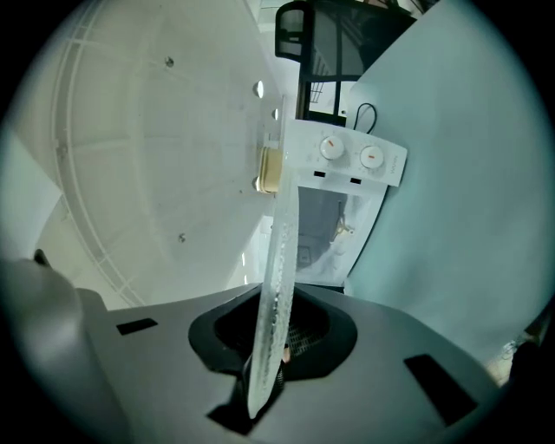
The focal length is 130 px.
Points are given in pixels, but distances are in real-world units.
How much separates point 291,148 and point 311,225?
440 millimetres

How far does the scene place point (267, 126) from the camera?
512.8cm

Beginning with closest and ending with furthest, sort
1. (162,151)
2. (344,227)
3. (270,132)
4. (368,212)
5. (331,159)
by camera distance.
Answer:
(331,159) < (368,212) < (344,227) < (162,151) < (270,132)

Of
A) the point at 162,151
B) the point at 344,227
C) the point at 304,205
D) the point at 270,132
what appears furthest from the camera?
the point at 270,132

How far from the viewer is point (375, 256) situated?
0.274 metres

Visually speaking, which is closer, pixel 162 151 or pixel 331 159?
pixel 331 159

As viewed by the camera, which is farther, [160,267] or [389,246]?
[160,267]

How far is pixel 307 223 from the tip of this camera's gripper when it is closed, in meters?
0.516

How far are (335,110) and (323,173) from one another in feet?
2.210

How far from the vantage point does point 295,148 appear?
20.6 centimetres

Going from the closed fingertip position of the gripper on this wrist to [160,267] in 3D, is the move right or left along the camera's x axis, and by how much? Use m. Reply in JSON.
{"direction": "left", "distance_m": 2.462}

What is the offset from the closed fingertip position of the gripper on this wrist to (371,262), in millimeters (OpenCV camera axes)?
(250, 59, 180)

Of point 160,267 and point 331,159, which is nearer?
point 331,159

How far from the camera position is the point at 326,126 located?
0.185m

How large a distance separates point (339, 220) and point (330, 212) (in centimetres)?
9.4

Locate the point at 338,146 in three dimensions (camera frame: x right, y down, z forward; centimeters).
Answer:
(10.3, -12.4, 19.3)

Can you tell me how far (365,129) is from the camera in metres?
0.363

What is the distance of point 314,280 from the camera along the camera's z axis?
0.399 meters

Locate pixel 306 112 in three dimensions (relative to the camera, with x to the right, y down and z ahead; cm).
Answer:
(16.3, -60.4, 60.8)

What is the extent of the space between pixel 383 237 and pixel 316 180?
21.0 centimetres

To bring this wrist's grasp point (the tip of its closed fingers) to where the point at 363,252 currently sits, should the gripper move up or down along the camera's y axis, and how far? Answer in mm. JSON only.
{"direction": "down", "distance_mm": 46}

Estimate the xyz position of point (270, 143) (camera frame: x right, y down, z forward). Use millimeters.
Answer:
(-312, -3575, 5661)

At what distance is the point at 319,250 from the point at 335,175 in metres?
0.387

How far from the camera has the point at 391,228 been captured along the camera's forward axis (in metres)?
0.235

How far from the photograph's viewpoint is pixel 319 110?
2.010 feet

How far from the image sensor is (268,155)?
11.27 inches

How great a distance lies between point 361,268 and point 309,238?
0.300 metres
